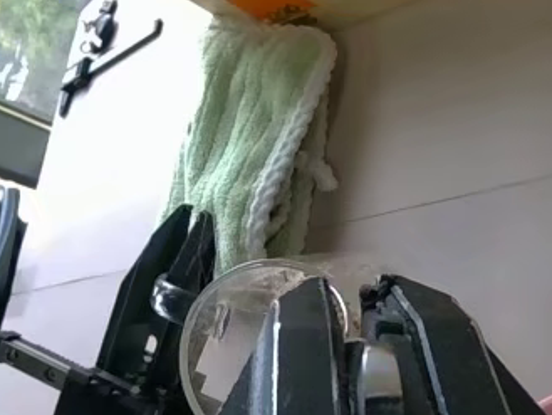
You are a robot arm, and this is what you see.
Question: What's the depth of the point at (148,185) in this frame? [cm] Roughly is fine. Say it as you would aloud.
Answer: fifty-six centimetres

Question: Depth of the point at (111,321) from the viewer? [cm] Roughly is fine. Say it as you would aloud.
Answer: twenty-six centimetres

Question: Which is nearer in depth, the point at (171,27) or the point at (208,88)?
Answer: the point at (208,88)

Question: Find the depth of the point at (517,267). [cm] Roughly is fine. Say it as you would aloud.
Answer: twenty-seven centimetres

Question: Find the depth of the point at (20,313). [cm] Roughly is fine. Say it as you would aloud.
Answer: sixty-five centimetres

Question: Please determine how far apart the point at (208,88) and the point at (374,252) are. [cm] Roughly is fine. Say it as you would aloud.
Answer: fifteen centimetres

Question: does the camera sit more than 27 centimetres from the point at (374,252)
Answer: yes

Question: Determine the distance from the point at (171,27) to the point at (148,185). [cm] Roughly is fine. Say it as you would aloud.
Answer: sixteen centimetres

